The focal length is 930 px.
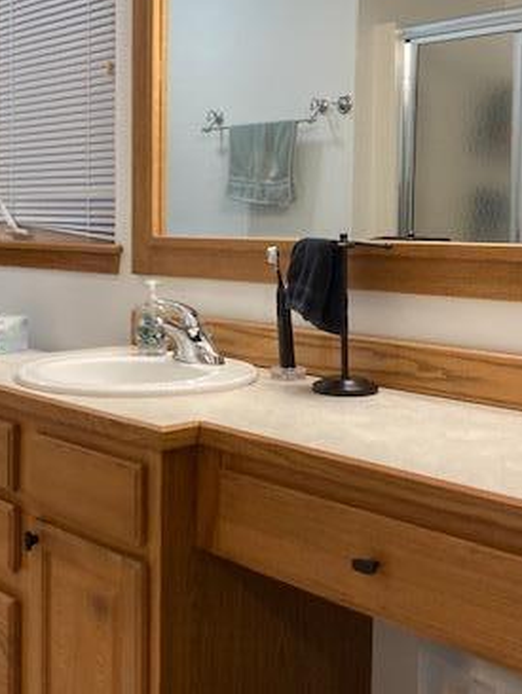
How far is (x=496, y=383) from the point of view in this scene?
160cm

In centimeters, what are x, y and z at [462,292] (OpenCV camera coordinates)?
(35, -10, 165)

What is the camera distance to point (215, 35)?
2.03 meters

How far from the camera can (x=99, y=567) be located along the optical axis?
155 centimetres

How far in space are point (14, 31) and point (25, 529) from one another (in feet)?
5.13

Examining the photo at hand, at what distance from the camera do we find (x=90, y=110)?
239cm

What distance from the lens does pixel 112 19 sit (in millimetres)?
2273

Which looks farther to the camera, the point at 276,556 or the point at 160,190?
the point at 160,190

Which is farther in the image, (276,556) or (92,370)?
(92,370)

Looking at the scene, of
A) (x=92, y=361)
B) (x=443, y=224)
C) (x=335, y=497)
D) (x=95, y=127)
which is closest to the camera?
(x=335, y=497)

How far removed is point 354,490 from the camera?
4.13ft

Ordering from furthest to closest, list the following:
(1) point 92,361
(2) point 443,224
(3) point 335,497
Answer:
1. (1) point 92,361
2. (2) point 443,224
3. (3) point 335,497

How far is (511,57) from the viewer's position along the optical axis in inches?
61.7

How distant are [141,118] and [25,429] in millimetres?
846

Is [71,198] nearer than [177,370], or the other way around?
[177,370]

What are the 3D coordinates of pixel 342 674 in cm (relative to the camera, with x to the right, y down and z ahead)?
(15, 61, 180)

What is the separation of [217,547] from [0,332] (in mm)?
1198

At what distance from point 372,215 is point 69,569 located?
847 millimetres

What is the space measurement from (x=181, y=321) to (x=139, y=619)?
2.16 feet

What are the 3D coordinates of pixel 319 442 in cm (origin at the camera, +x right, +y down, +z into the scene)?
(8, 13, 133)

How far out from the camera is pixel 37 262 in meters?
2.54

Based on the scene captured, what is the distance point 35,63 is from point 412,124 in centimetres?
131

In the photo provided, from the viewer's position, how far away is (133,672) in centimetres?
151
